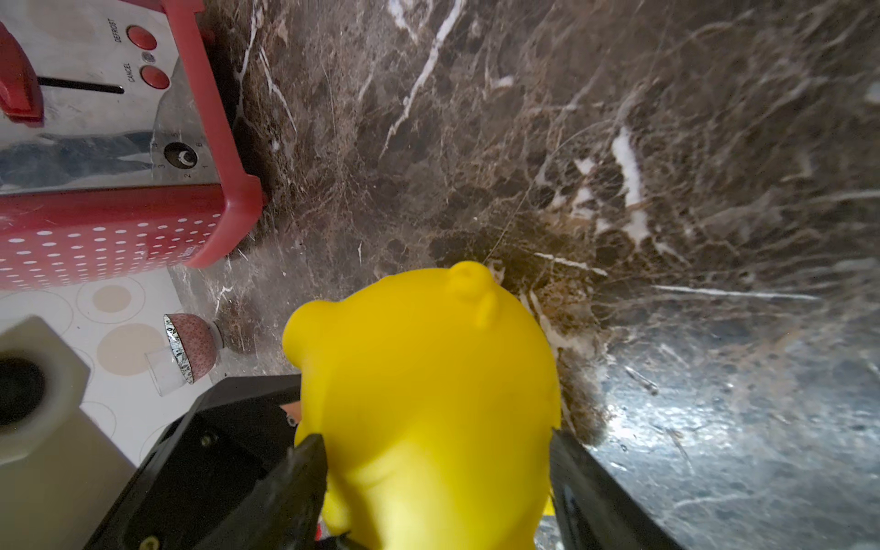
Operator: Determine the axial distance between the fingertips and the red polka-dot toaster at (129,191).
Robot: 0.153 m.
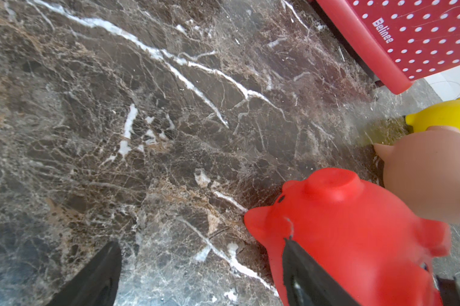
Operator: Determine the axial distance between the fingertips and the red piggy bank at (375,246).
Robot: 0.013 m.
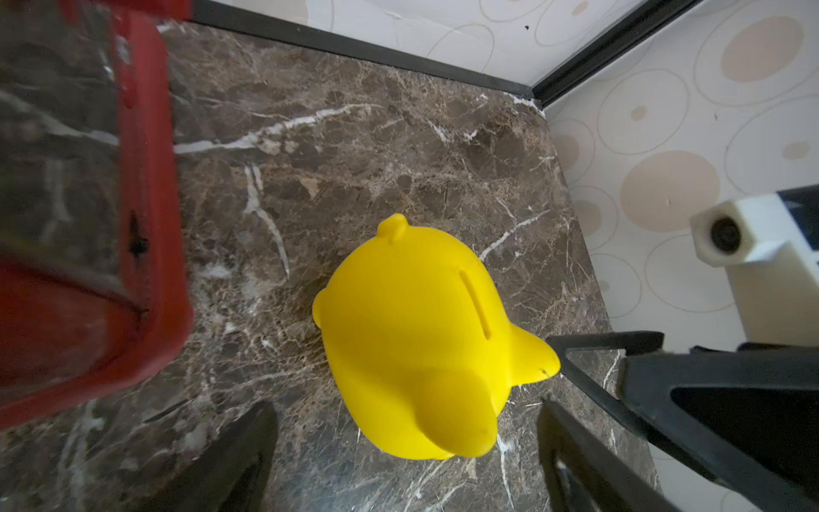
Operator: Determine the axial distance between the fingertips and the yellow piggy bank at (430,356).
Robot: 0.026 m.
